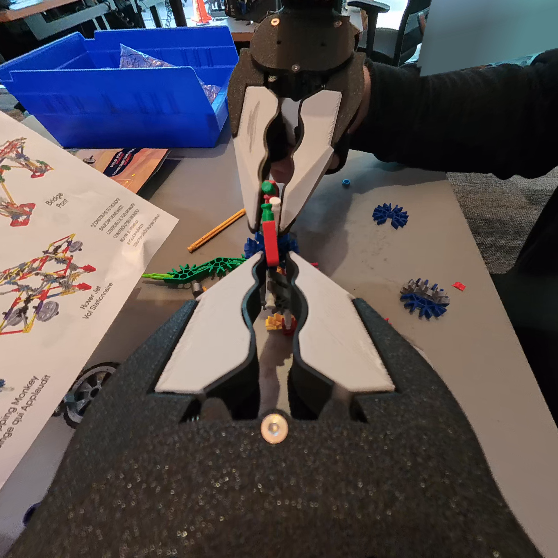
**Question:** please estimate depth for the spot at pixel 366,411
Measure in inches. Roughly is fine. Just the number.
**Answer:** 2

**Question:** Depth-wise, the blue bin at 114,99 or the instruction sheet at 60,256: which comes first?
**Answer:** instruction sheet

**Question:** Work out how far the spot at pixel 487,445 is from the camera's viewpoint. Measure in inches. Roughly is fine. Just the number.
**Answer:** 6

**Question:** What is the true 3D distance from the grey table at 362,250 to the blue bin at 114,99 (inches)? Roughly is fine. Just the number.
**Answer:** 15

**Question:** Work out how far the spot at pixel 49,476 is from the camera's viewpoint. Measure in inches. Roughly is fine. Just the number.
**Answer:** 6

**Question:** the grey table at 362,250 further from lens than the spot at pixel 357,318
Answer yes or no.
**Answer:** Yes.

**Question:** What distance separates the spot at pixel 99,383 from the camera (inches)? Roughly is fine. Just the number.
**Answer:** 7

